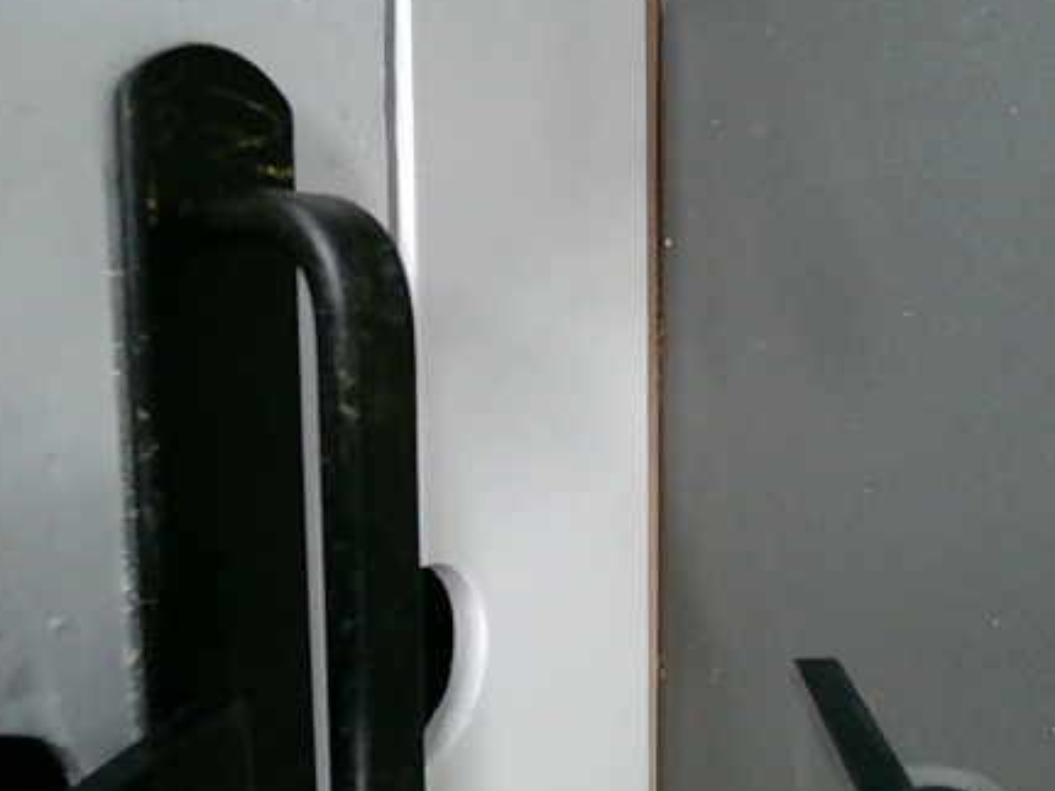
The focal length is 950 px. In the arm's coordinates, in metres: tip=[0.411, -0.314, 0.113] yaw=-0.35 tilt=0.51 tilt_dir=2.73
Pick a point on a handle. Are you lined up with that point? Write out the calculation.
Handle: pixel (370, 574)
Going straight down, the gripper lands at: (518, 724)
Offset right in the picture ~ 0.005 m (measured in the arm's xy plane; from this camera angle, the point appears left of the landing spot)
Offset up in the picture ~ 0.037 m
Picture right, in the arm's axes = (cos(yaw), sin(yaw)) = (cos(-0.35), sin(-0.35)) = (0.939, -0.343)
Picture up, in the arm's axes = (-sin(yaw), cos(yaw)) = (0.343, 0.939)
Move = offset right * picture right + offset up * picture up = 0.005 * (0.939, -0.343) + 0.037 * (0.343, 0.939) = (0.017, 0.033) m
Target = tip + move = (0.411, -0.314) + (0.017, 0.033) = (0.428, -0.281) m
Distance to move = sqrt(0.017**2 + 0.033**2) = 0.037 m
Lined up (within 0.02 m)? 0.037 >= 0.02, so no
